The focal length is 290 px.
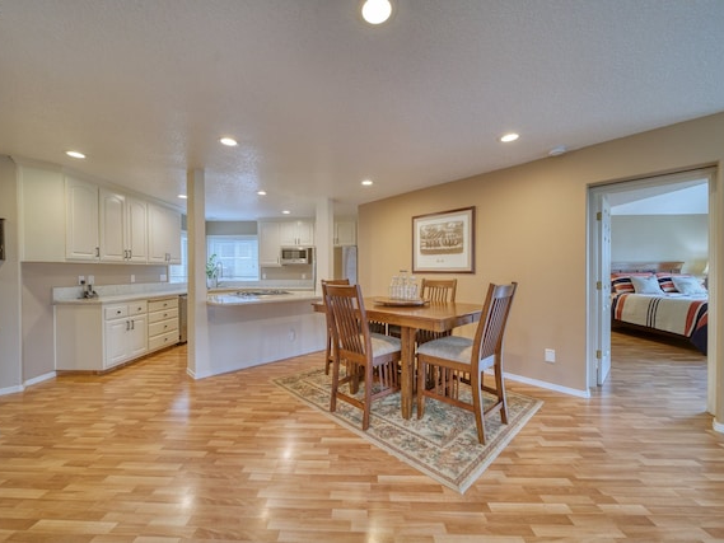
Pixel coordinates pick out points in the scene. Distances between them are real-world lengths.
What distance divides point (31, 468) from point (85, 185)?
2939mm

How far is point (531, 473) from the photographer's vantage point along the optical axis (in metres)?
1.68

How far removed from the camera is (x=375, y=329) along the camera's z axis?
2.99 meters

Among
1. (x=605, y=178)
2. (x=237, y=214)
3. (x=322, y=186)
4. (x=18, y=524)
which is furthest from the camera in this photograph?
(x=237, y=214)

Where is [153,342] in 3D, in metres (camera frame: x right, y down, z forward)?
(-2.84, 0.96, 3.77)

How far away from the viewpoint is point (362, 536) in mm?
1262

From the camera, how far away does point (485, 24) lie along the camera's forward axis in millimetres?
1282

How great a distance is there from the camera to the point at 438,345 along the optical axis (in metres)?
2.26

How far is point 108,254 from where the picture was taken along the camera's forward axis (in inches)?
135

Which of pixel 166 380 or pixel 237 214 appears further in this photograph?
pixel 237 214

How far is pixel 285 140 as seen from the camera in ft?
7.78

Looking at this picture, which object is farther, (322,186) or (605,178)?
(322,186)

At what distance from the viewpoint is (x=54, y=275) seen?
301 cm

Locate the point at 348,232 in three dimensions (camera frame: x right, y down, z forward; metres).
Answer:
(-0.31, -0.78, 5.69)

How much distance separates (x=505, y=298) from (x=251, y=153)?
2463mm

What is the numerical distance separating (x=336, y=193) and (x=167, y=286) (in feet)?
10.9

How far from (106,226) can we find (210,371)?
2246mm

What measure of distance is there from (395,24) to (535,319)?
2855 millimetres

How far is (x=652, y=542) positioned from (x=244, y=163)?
3.66 metres

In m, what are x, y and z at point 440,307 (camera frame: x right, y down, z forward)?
(0.69, 0.32, 2.63)

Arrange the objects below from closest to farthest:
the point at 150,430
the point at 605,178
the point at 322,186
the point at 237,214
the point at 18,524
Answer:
the point at 18,524, the point at 150,430, the point at 605,178, the point at 322,186, the point at 237,214

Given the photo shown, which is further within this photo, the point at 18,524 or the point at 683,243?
the point at 683,243

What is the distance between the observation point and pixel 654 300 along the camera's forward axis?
4.61 metres
